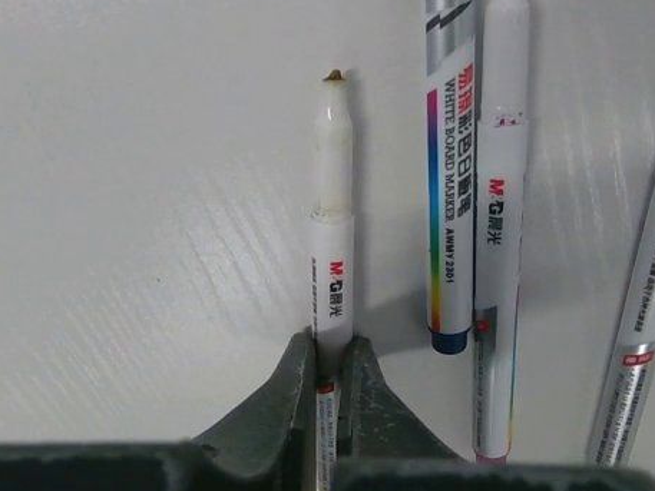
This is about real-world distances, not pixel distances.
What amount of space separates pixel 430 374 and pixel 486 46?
83mm

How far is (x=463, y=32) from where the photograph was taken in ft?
0.339

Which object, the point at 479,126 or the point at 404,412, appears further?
the point at 479,126

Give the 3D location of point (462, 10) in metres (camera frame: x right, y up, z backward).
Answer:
(0.024, 0.042, -0.102)

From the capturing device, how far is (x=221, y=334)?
150 mm

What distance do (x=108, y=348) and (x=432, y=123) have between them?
108mm

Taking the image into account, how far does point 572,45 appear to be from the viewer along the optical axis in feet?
0.346

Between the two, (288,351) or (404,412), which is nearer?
(404,412)

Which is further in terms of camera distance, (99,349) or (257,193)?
(99,349)

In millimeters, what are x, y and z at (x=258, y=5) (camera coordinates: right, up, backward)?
(-13, 46, -110)

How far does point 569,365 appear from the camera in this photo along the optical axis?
0.141m

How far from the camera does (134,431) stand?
174mm

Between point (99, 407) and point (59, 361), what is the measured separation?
0.019m

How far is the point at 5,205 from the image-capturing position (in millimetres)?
140

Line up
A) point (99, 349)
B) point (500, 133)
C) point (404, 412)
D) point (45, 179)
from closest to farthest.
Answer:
point (404, 412) < point (500, 133) < point (45, 179) < point (99, 349)

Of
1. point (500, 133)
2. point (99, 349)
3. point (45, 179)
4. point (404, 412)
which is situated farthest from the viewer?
point (99, 349)

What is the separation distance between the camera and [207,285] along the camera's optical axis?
0.471 ft

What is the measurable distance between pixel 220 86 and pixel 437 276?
0.062 metres

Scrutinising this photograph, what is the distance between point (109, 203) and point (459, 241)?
8.2cm

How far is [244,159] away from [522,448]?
11.3cm

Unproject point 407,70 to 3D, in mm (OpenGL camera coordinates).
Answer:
(16, 34, -112)

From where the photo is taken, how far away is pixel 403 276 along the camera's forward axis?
5.29 inches

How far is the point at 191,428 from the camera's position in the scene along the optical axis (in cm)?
17.0
